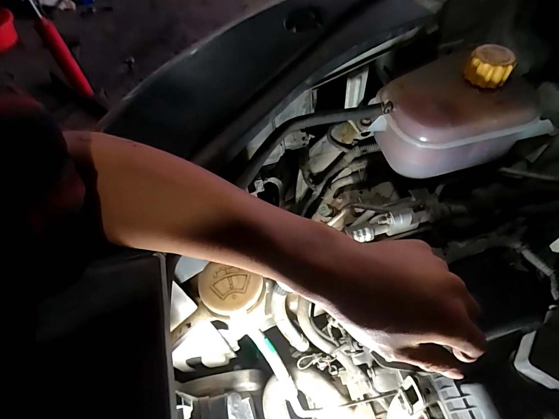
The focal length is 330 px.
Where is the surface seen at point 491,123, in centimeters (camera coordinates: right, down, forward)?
(24.8, -9.9, 37.6)

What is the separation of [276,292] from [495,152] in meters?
0.357

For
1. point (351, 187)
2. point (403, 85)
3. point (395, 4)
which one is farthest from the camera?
point (351, 187)

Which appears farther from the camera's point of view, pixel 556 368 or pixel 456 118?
pixel 456 118

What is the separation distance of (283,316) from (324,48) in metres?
0.389

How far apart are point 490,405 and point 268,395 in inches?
14.24

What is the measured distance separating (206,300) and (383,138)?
310 millimetres

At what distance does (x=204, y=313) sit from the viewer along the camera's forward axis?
1.012 ft

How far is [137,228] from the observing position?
0.245 meters

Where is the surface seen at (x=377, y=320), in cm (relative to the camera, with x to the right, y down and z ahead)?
(6.3, 7.2, 20.6)

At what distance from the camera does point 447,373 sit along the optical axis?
0.768 feet

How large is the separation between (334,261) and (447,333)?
0.083 metres

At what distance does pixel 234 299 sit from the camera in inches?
11.48

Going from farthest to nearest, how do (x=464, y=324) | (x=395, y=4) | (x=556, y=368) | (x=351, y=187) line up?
(x=351, y=187)
(x=395, y=4)
(x=556, y=368)
(x=464, y=324)

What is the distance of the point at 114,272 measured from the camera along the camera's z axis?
284mm

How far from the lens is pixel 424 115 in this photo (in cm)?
39.5

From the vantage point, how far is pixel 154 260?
11.14 inches

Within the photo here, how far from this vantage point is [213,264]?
309 millimetres

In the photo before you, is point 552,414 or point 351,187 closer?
point 552,414

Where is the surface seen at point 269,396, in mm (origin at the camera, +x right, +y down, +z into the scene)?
(-18, 333, 571)

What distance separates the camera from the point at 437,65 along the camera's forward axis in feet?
1.390

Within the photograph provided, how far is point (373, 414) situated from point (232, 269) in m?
0.386

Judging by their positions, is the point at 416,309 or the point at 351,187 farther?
the point at 351,187
